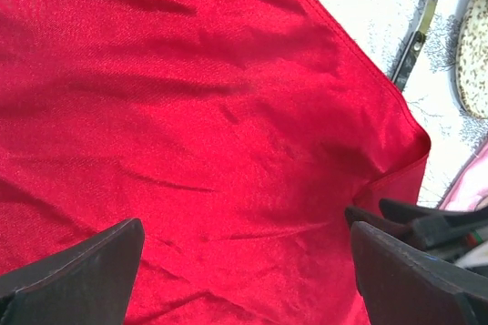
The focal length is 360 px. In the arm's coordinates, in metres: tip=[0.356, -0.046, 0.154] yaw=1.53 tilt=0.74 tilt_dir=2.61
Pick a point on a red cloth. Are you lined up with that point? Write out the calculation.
Red cloth: at (194, 100)
Where the gripper would land if lowered vertically: (177, 171)
Gap right in the picture ≈ 0.014 m
Gap up in the picture ≈ 0.052 m
Picture right, in the arm's axes = (cos(yaw), sin(yaw)) = (cos(1.53), sin(1.53)) = (0.041, 0.999)
Picture up, in the arm's axes = (-sin(yaw), cos(yaw)) = (-0.999, 0.041)
Move = gap right × picture right + gap up × picture up = 0.014 × (0.041, 0.999) + 0.052 × (-0.999, 0.041) = (-0.051, 0.016) m
Goal = tip + move = (0.356, -0.046) + (-0.051, 0.016) = (0.305, -0.030) m
Distance to move = √((-0.051)² + 0.016²) = 0.053 m
Lined up (within 0.02 m)? 0.053 ≥ 0.02, so no
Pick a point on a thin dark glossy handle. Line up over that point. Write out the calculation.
Thin dark glossy handle: at (404, 68)
Where the gripper would land if lowered vertically: (177, 171)
Gap right in the picture ≈ 0.195 m
Gap up in the picture ≈ 0.080 m
Picture right, in the arm's axes = (cos(yaw), sin(yaw)) = (cos(1.53), sin(1.53)) = (0.041, 0.999)
Picture up, in the arm's axes = (-sin(yaw), cos(yaw)) = (-0.999, 0.041)
Move = gap right × picture right + gap up × picture up = 0.195 × (0.041, 0.999) + 0.080 × (-0.999, 0.041) = (-0.072, 0.198) m
Goal = tip + move = (0.356, -0.046) + (-0.072, 0.198) = (0.284, 0.152) m
Distance to move = √((-0.072)² + 0.198²) = 0.211 m
Already lined up (within 0.02 m)? 0.211 ≥ 0.02, so no
